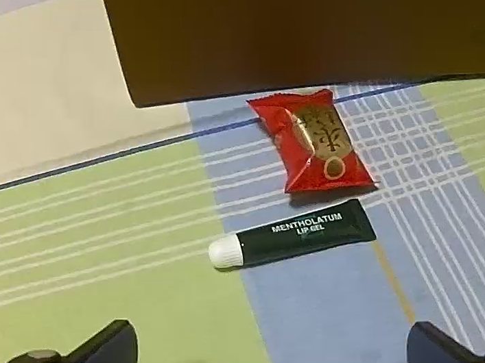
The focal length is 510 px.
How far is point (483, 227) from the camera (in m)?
0.272
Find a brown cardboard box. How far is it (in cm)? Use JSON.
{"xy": [373, 9], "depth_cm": 26.7}
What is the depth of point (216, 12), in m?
0.253
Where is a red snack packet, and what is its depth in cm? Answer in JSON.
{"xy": [317, 143], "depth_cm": 26.7}
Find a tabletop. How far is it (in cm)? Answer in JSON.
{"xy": [43, 194], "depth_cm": 27.5}
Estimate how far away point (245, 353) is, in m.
0.235
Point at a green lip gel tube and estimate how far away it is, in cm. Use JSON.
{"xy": [298, 238], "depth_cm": 25.6}
